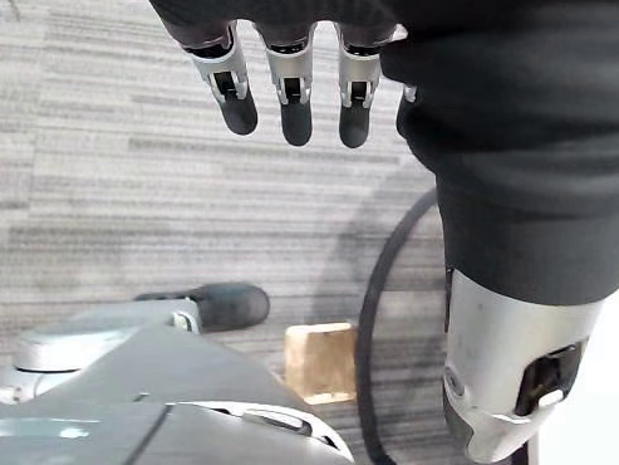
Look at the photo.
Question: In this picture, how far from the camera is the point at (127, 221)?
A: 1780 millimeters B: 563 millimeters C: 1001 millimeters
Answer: B

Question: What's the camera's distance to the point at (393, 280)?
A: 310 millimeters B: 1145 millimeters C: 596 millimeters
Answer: C

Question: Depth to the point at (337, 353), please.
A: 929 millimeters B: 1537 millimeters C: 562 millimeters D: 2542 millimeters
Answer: C

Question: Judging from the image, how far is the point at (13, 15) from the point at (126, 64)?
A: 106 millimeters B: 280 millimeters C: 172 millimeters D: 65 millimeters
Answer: C

